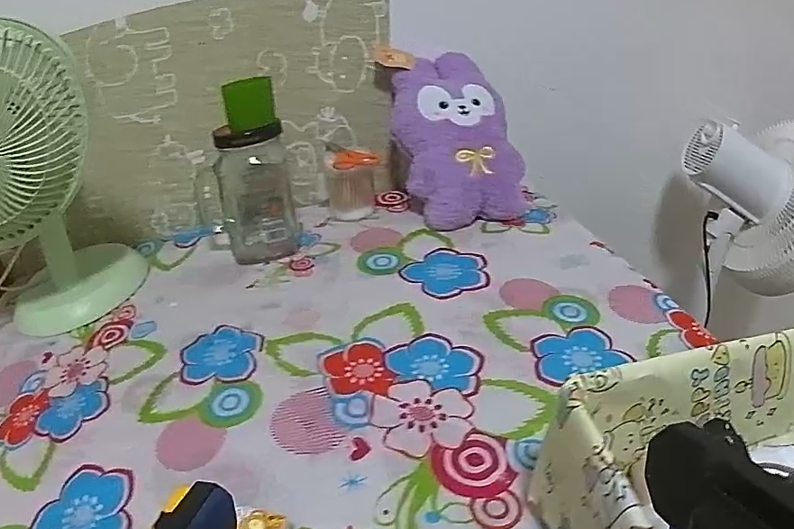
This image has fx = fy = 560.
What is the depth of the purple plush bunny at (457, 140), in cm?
63.1
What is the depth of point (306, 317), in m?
0.464
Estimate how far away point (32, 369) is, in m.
0.410
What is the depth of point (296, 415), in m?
0.365
